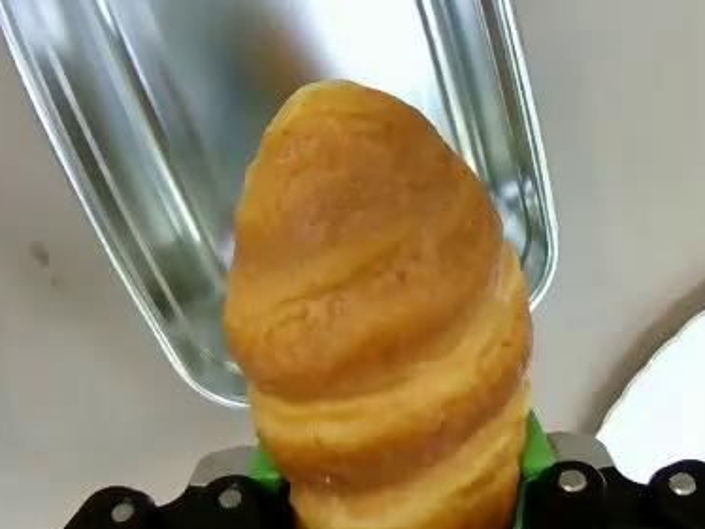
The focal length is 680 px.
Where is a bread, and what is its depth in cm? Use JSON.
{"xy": [377, 319], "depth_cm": 9.7}
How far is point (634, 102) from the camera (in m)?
0.251
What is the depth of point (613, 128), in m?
0.254
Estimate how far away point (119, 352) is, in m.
0.269
